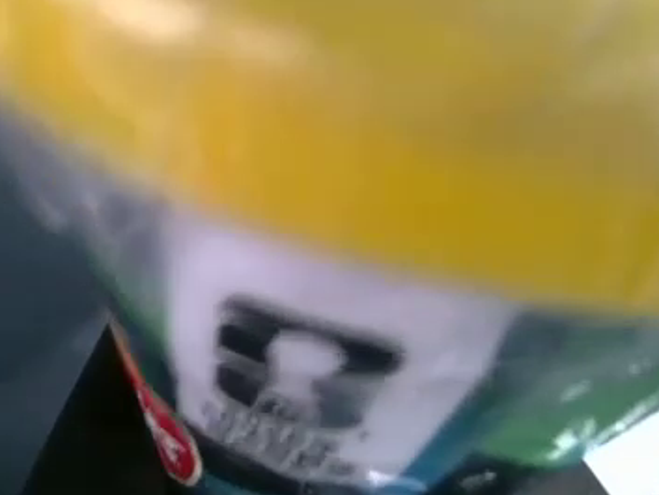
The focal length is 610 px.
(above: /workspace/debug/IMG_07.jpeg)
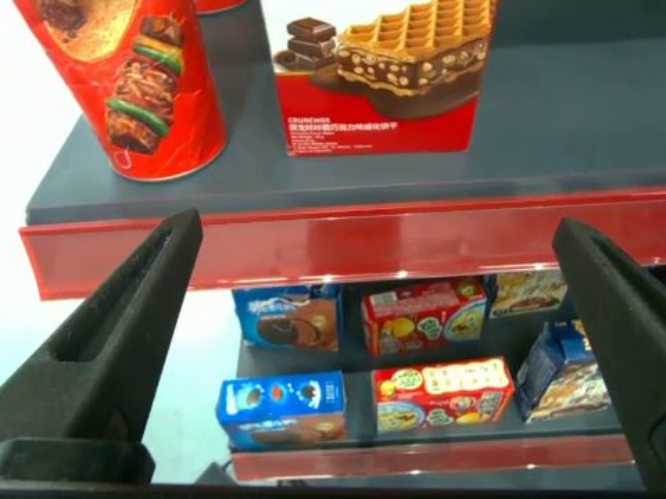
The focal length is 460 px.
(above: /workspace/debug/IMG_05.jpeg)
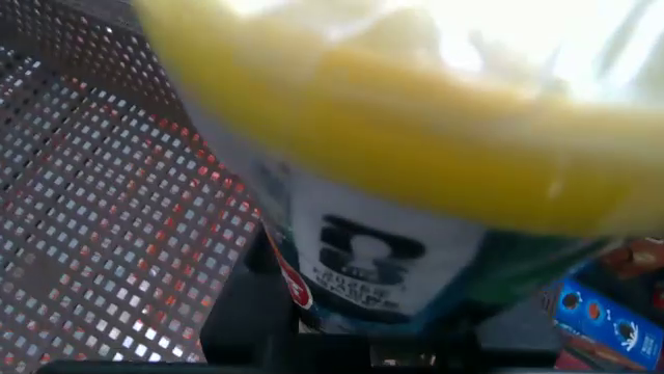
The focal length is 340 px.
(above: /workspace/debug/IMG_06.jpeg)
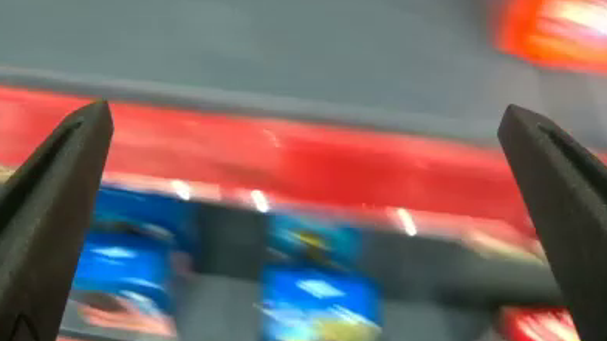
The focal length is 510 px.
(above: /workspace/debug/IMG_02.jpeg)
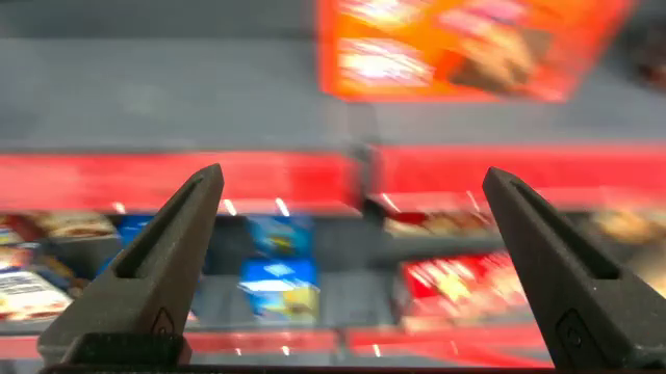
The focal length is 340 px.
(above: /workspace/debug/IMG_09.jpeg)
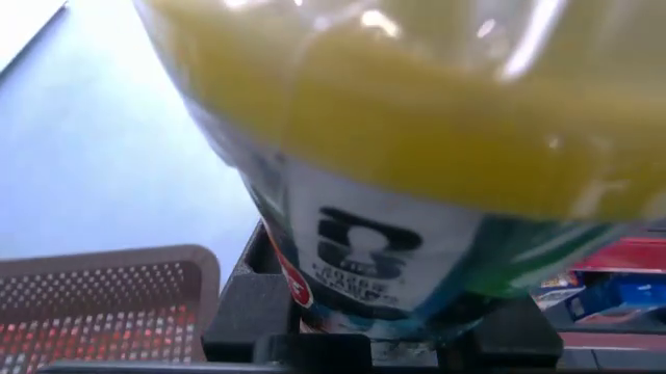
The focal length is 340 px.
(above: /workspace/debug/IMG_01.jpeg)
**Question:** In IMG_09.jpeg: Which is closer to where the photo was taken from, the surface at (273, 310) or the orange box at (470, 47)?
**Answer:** the orange box at (470, 47)

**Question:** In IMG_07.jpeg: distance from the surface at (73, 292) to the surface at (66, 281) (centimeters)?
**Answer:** 0.6 centimetres

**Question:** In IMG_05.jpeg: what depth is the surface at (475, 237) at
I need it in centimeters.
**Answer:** 21.1 centimetres

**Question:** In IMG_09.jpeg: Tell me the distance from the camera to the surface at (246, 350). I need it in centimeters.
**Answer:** 53.7 centimetres

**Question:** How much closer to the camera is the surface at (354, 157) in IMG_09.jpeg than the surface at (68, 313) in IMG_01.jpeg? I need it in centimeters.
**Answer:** 13.2 centimetres

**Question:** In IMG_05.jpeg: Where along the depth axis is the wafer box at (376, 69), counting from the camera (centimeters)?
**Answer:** 19.2 centimetres

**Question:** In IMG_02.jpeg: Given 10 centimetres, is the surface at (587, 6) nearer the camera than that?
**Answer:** nope

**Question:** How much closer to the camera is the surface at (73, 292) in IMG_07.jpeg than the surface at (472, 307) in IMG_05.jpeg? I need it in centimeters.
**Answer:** 26.8 centimetres

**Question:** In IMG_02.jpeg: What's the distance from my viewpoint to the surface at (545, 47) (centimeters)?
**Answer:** 22.7 centimetres

